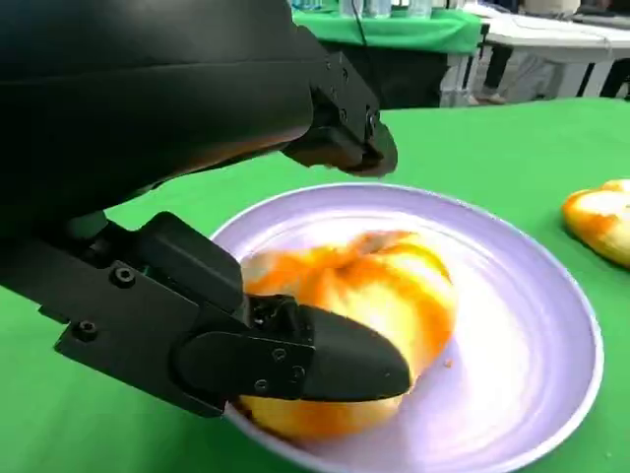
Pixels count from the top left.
When you look at this picture and think about how far things are from the camera, which would you say is nearer, the plate located at column 523, row 356 or the point at column 601, row 157?
Answer:
The nearer one is the plate located at column 523, row 356.
How far away does the bread located at column 602, row 219 sit from the point where this was shot? [inches]
Answer:
About 10.2 inches.
